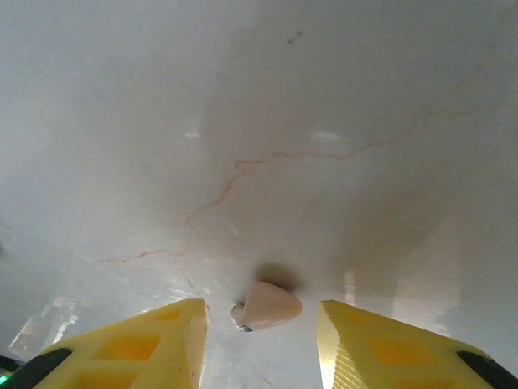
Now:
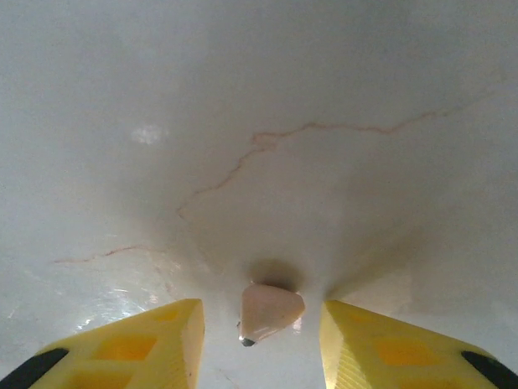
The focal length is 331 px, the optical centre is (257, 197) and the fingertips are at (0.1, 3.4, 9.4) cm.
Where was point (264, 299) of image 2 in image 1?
[265, 296]
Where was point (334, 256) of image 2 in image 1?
[324, 258]
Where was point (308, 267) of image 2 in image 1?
[303, 268]
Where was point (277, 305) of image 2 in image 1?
[276, 301]
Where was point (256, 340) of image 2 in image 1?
[258, 330]
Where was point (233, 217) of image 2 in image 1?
[232, 227]
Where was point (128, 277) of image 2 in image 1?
[158, 276]
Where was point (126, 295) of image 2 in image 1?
[157, 290]
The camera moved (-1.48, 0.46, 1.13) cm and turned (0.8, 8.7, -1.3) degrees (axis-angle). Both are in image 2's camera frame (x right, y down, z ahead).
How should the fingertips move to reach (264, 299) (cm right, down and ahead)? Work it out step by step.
In image 1: (265, 296)
Lens distortion: small
Corrected for the turn = (265, 296) rotated by (-0.8, -8.7, 1.3) degrees = (212, 302)
Parallax in x = 212 − 264 = -52 px
Pixels from centre = 212 − 257 = -45 px
Depth = (focal length × move right − pixels from centre × move ahead) ÷ parallax = (331 × (-1.48) − (-45) × 1.13) ÷ (-52) = (-489.88 − (-50.85)) ÷ (-52) = -439.03 ÷ (-52) = 8.4 cm
Right of the camera = (x − centre x) × depth ÷ focal length = (264 − 257) × 8.4 ÷ 331 = 0.2 cm
Down from the camera = (y − centre y) × depth ÷ focal length = (299 − 197) × 8.4 ÷ 331 = 2.6 cm
From the fingertips = (right, down, depth) − fingertips = (0.2, 2.6, 8.4) − (0.1, 3.4, 9.4) = (0.1, -0.8, -1.0) cm
Would closing now pinch that exact spot? maybe
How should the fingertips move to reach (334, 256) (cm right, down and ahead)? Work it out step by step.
In image 1: (324, 258)
Lens distortion: small
Corrected for the turn = (324, 258) rotated by (-0.8, -8.7, 1.3) degrees = (272, 263)
Parallax in x = 272 − 334 = -62 px
Pixels from centre = 272 − 257 = 15 px
Depth = (focal length × move right − pixels from centre × move ahead) ÷ parallax = (331 × (-1.48) − 15 × 1.13) ÷ (-62) = (-489.88 − 16.95) ÷ (-62) = -506.83 ÷ (-62) = 8.2 cm
Right of the camera = (x − centre x) × depth ÷ focal length = (334 − 257) × 8.2 ÷ 331 = 1.9 cm
Down from the camera = (y − centre y) × depth ÷ focal length = (256 − 197) × 8.2 ÷ 331 = 1.5 cm
From the fingertips = (right, down, depth) − fingertips = (1.9, 1.5, 8.2) − (0.1, 3.4, 9.4) = (1.8, -1.9, -1.2) cm
Would closing now pinch that exact spot? no
